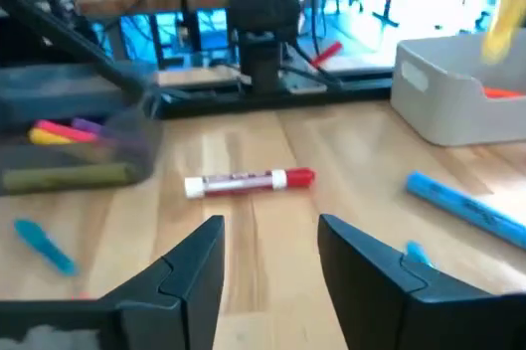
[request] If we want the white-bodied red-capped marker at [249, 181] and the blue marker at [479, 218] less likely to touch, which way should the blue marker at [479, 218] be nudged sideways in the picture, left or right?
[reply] right
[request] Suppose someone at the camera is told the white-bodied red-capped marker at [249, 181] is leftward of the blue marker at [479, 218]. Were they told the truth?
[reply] yes
